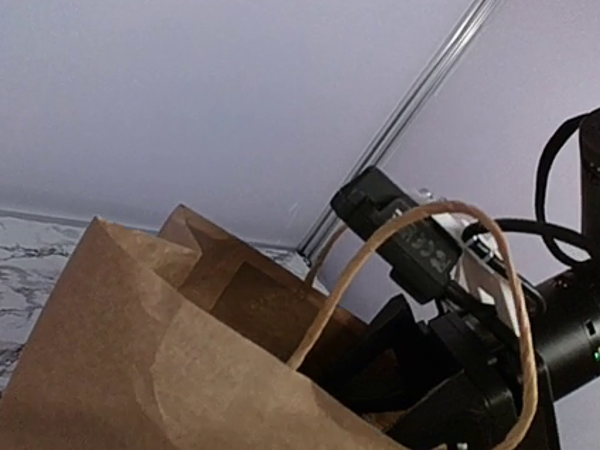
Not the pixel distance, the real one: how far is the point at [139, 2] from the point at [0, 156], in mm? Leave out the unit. 281
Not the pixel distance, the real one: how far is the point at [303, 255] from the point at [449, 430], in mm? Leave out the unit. 928
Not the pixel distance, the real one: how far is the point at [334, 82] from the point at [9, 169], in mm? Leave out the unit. 560
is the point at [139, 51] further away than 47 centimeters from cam Yes
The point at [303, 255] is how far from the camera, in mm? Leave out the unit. 1083
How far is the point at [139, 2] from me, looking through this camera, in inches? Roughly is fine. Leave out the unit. 22
